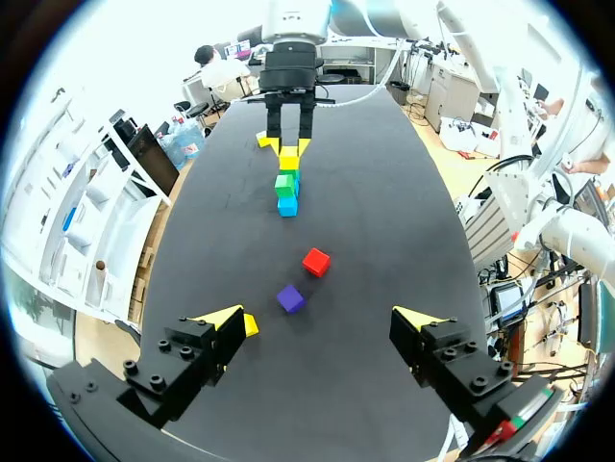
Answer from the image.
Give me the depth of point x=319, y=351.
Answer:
262 mm
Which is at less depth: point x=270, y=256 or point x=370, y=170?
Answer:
Point x=270, y=256
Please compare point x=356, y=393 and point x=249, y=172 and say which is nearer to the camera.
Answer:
Point x=356, y=393
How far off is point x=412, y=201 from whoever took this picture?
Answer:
375 mm
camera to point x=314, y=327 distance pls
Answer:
281 mm
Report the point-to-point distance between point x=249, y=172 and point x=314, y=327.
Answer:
376 mm
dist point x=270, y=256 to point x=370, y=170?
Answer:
280 mm
